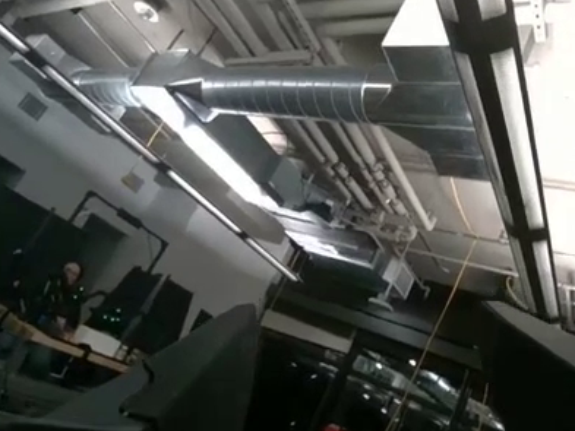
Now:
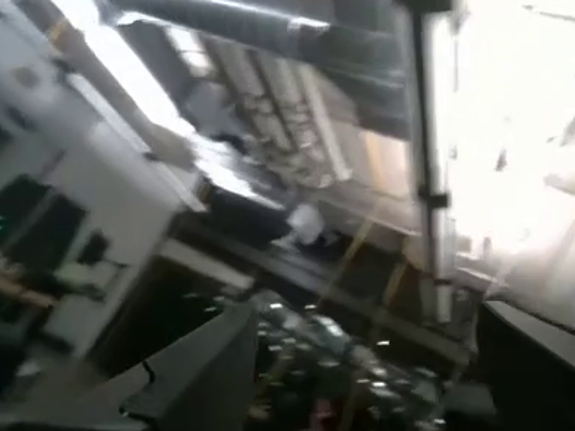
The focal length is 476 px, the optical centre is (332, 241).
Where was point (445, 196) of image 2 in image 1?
[543, 229]
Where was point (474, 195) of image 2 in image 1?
[571, 223]
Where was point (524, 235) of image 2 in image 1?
out of view
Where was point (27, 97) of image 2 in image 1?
[134, 198]
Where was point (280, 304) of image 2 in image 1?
[383, 364]
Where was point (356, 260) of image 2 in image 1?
[455, 309]
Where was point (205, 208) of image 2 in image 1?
[296, 277]
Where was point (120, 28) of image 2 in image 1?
[204, 125]
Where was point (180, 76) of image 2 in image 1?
[262, 157]
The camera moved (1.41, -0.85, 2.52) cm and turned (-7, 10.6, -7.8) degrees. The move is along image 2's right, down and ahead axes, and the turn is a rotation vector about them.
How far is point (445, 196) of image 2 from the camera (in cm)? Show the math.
In image 1: (543, 229)
Lens distortion: small
Corrected for the turn = (543, 229) rotated by (7, -10.6, 7.8) degrees = (449, 194)
Shift in x = 449 - 445 = 4 px, too small to triangulate
Depth ~ 236.5 cm
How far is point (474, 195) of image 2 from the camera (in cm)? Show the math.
In image 1: (571, 223)
Lens distortion: small
Corrected for the turn = (571, 223) rotated by (7, -10.6, 7.8) degrees = (475, 193)
Shift in y = 193 - 195 = -2 px, too small to triangulate
Depth ~ 362.5 cm
